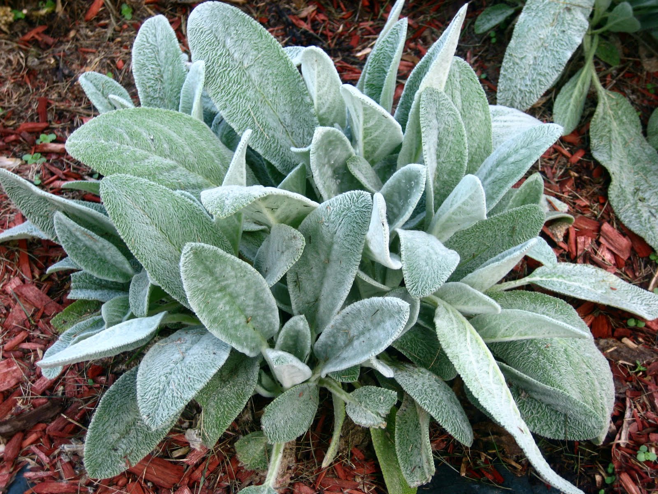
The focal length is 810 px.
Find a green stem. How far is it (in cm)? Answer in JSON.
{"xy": [274, 464], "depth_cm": 67.4}
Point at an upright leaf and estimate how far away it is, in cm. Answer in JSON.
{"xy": [152, 148], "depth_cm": 67.8}
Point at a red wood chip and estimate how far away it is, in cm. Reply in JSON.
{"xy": [158, 471], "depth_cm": 70.3}
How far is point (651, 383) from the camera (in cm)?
78.7
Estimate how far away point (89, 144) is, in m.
0.659
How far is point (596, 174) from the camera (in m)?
0.924
